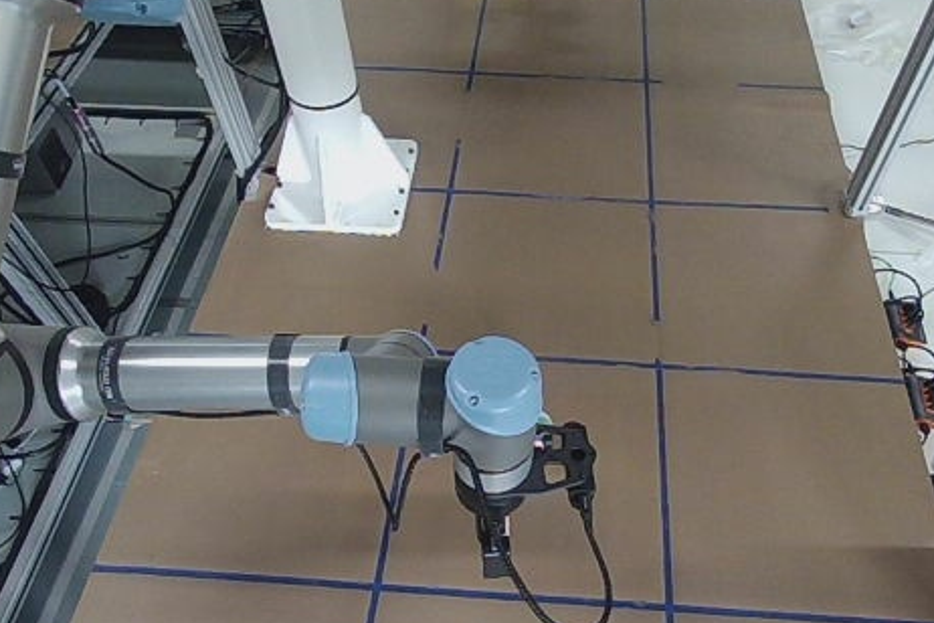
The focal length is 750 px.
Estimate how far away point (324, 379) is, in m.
0.595
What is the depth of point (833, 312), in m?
1.306
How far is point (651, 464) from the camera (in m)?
1.134
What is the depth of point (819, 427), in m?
1.173
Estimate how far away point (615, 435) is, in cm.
116.2
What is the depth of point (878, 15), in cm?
197.9
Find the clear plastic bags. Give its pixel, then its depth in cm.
(856, 33), 195.4 cm
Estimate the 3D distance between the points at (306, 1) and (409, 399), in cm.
82.0
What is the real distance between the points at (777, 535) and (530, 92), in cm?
112.4
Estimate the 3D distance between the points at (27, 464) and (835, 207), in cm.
202.6
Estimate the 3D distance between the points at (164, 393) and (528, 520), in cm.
54.2
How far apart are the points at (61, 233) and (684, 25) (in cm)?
203.1
